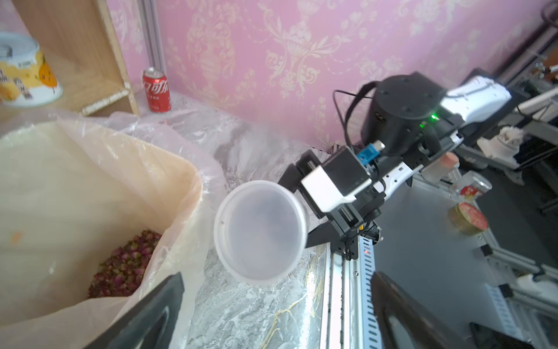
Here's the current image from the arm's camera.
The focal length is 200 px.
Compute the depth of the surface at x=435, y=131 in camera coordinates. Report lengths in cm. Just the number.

25.1

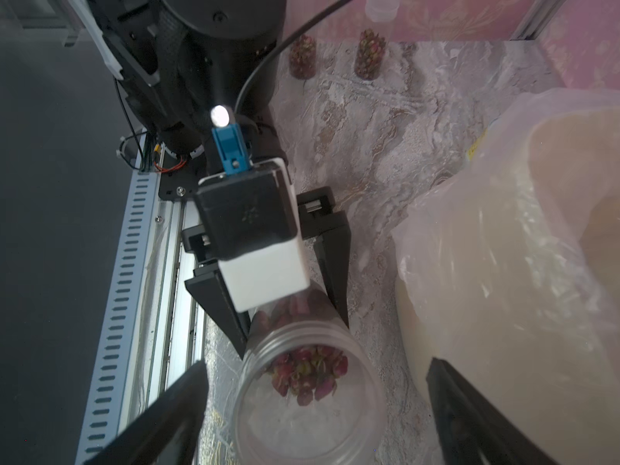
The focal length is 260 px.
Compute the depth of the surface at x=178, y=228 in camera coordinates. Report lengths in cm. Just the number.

40.2

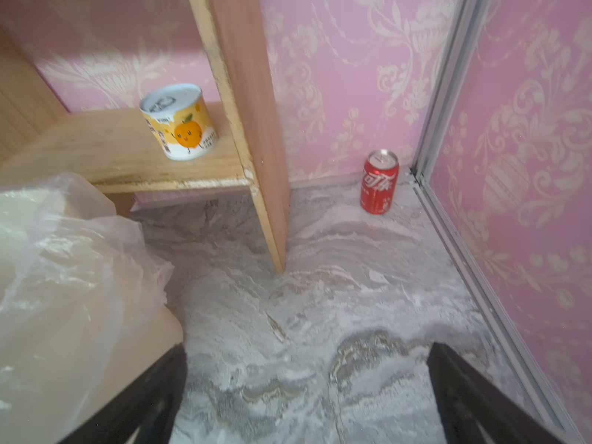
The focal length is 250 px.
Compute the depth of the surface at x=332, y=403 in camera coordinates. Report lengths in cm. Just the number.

33.2

